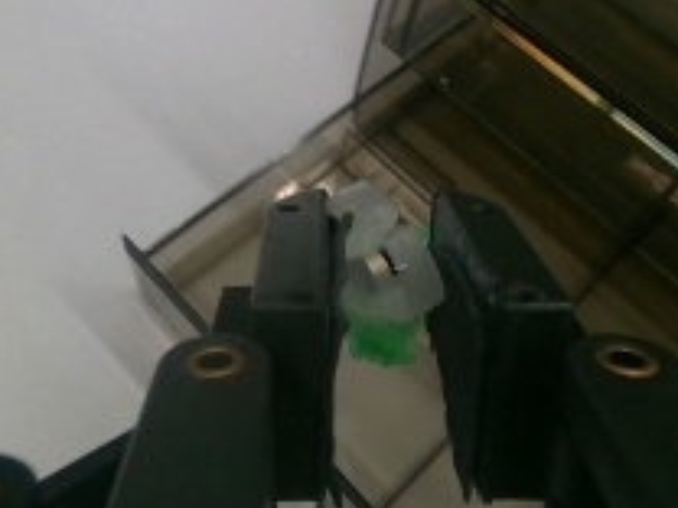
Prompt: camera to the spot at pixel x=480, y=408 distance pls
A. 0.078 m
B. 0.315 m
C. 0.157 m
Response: A

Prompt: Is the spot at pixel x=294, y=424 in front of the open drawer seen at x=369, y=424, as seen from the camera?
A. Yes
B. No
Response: A

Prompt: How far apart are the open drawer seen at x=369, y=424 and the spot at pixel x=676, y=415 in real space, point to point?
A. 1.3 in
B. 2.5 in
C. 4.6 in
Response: C

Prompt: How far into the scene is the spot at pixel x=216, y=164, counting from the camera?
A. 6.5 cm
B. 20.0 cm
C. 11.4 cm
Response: B

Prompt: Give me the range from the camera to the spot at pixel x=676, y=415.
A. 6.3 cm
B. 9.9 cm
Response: A

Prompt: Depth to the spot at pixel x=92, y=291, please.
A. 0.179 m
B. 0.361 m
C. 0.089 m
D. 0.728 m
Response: A

